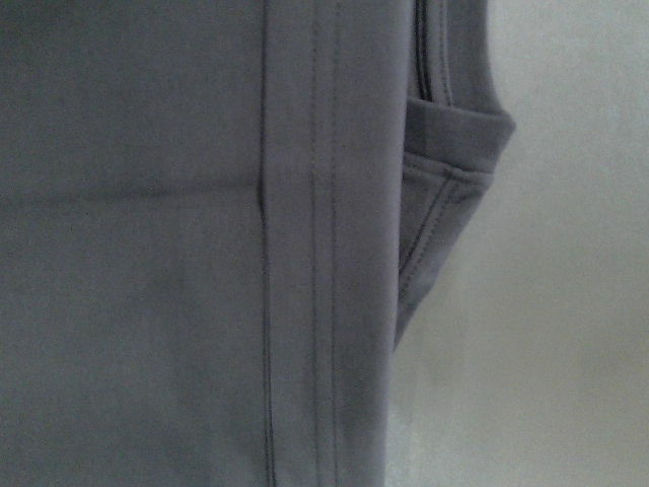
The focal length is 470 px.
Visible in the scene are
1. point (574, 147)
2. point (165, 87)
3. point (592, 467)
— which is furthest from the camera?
point (592, 467)

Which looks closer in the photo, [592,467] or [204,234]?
[204,234]

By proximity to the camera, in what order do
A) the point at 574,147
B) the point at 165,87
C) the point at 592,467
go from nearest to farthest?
the point at 165,87 < the point at 574,147 < the point at 592,467

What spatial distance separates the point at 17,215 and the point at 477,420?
0.544 feet

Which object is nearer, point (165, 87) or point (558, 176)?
point (165, 87)

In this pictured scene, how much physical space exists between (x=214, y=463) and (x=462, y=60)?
0.502ft

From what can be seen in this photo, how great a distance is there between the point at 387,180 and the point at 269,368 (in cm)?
7.1

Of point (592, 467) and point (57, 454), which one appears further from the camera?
point (592, 467)

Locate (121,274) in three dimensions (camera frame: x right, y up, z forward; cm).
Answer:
(-6.2, -1.0, 14.2)

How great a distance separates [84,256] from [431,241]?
0.11 metres

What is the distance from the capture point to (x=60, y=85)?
0.429 ft

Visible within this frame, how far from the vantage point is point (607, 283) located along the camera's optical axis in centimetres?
17.2

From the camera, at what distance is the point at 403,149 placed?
150 mm

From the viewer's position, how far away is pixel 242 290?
0.15m

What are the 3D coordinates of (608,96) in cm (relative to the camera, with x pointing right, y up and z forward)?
(9.7, 5.0, 16.0)

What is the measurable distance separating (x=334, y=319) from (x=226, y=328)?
0.03 metres

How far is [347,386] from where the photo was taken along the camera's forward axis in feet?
0.51

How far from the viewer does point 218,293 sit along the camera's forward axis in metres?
0.15

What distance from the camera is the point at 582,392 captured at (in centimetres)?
17.7

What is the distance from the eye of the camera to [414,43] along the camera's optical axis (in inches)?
5.71

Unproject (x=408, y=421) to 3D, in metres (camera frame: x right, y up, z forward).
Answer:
(0.029, -0.064, 0.167)

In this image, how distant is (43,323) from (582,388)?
188mm

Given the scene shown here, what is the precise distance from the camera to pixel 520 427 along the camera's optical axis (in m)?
0.17
